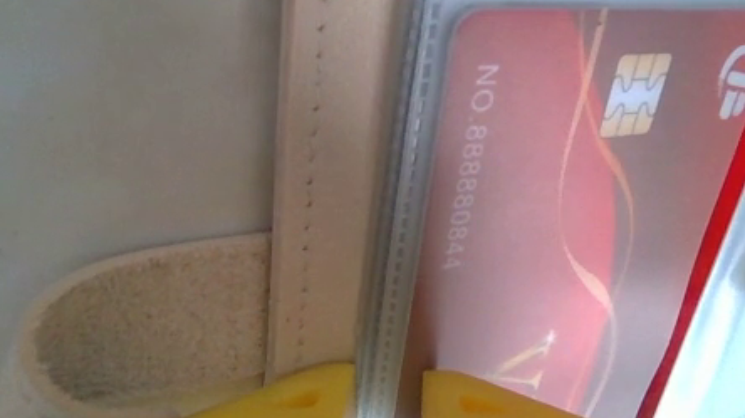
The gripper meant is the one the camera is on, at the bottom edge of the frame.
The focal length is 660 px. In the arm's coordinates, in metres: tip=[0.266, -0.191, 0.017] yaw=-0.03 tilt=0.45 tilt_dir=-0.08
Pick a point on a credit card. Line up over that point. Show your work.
Credit card: pixel (581, 237)
Spot straight below the gripper: (390, 399)
Offset right in the image ≈ 0.027 m
Offset up in the image ≈ 0.022 m
Image right, in the arm's axes = (cos(yaw), sin(yaw)) = (cos(-0.03), sin(-0.03)) = (1.000, -0.030)
Image up, in the arm's axes = (-sin(yaw), cos(yaw)) = (0.030, 1.000)
Move = offset right × image right + offset up × image up = 0.027 × (1.000, -0.030) + 0.022 × (0.030, 1.000) = (0.028, 0.021) m
Goal = tip + move = (0.266, -0.191) + (0.028, 0.021) = (0.294, -0.170) m
Length of the move = √(0.028² + 0.021²) = 0.035 m
Lined up to begin with (within 0.02 m)? 0.035 ≥ 0.02, so no
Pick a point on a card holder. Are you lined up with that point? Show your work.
Card holder: pixel (321, 120)
Spot straight below the gripper: (390, 399)
Offset right in the image ≈ -0.008 m
Offset up in the image ≈ 0.044 m
Image right, in the arm's axes = (cos(yaw), sin(yaw)) = (cos(-0.03), sin(-0.03)) = (1.000, -0.030)
Image up, in the arm's axes = (-sin(yaw), cos(yaw)) = (0.030, 1.000)
Move = offset right × image right + offset up × image up = -0.008 × (1.000, -0.030) + 0.044 × (0.030, 1.000) = (-0.007, 0.044) m
Goal = tip + move = (0.266, -0.191) + (-0.007, 0.044) = (0.259, -0.147) m
Length of the move = √((-0.007)² + 0.044²) = 0.045 m
Lined up (within 0.02 m)? 0.045 ≥ 0.02, so no
